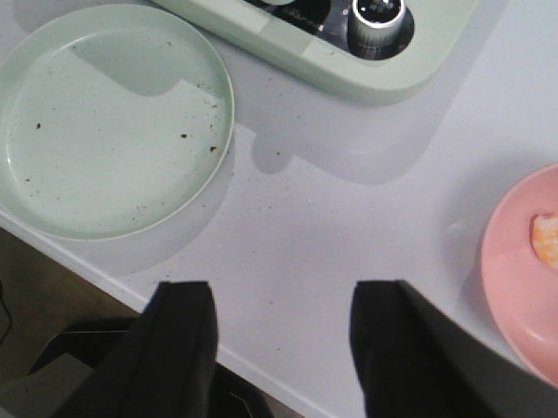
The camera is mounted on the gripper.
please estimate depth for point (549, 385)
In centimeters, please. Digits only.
7.3

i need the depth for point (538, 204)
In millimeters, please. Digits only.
290

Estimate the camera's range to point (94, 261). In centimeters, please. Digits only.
32.0

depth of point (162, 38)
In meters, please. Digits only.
0.353

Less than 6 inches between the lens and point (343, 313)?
no

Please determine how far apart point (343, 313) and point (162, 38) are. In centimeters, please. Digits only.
24.7

